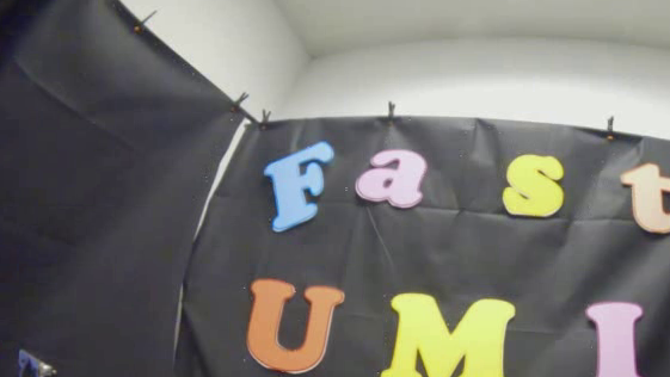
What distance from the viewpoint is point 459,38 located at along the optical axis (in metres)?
2.401

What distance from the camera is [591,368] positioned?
0.719 metres

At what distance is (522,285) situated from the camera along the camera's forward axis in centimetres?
95.3

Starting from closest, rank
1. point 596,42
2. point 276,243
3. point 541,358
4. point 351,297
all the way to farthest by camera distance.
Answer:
point 541,358
point 351,297
point 276,243
point 596,42

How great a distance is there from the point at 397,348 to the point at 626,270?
72.8 cm

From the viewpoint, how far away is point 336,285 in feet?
3.733

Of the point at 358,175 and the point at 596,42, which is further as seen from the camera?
the point at 596,42

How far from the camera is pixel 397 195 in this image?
1.248m

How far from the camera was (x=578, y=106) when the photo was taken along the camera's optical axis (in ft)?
5.357

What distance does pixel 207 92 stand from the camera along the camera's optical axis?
5.077 feet

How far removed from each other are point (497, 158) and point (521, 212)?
250mm

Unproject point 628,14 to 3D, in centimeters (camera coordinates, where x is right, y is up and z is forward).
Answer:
(159.6, 144.4, 172.3)

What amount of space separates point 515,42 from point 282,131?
5.444 ft

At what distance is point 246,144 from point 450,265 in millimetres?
928

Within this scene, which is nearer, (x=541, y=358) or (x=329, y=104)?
(x=541, y=358)

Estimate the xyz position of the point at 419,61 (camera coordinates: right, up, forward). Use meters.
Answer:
(0.450, 0.934, 2.323)

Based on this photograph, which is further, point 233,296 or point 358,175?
point 358,175

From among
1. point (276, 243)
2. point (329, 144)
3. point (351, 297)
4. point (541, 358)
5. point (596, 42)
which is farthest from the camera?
point (596, 42)

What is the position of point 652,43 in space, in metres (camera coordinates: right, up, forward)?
(1.883, 1.319, 1.798)

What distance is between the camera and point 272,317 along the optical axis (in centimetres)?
113.3

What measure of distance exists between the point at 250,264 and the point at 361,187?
18.27 inches

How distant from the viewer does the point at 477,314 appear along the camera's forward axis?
95.2cm

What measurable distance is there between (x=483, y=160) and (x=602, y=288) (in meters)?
0.621
